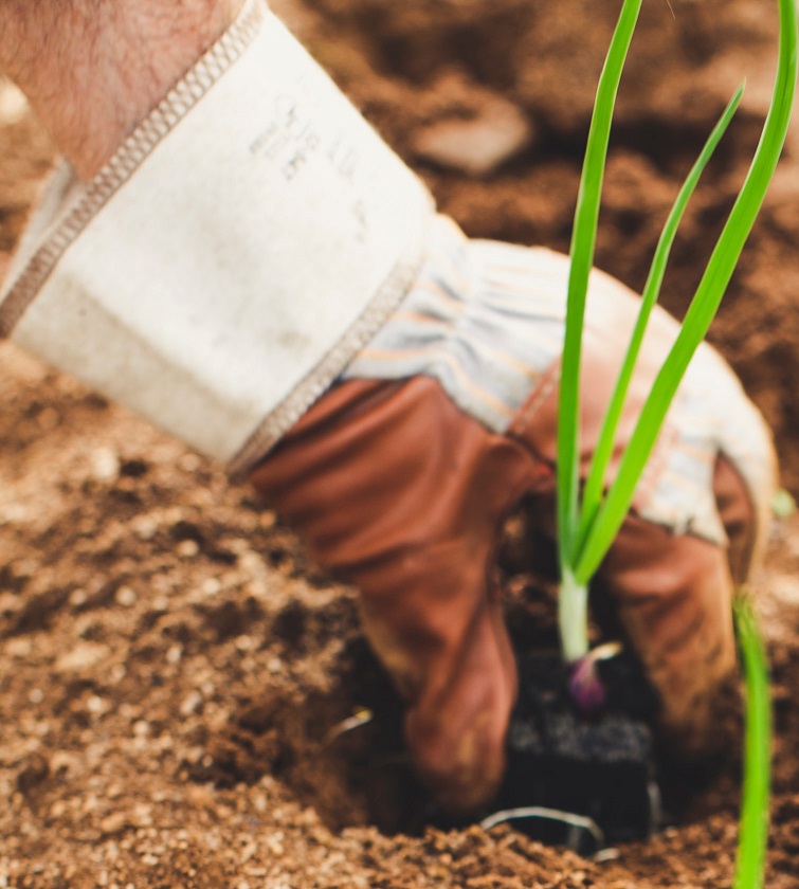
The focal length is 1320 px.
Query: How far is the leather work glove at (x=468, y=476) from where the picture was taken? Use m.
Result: 0.380 m
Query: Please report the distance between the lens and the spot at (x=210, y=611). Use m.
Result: 0.443 m
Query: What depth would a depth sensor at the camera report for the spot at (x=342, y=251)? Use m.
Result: 0.366 m
